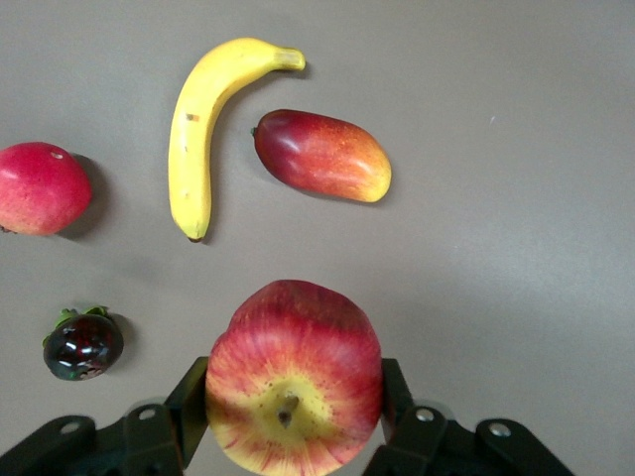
Which one's nearer, the yellow banana or the apple?
the apple
How much is the width of the red-and-yellow mango-like fruit at (323,156)?
2.5 inches
I need to know which is nearer the camera, the red-and-yellow mango-like fruit at (323,156) or the green cap.
the red-and-yellow mango-like fruit
Along whichever side is longest, how long is the red-and-yellow mango-like fruit at (323,156)?
4.6 inches
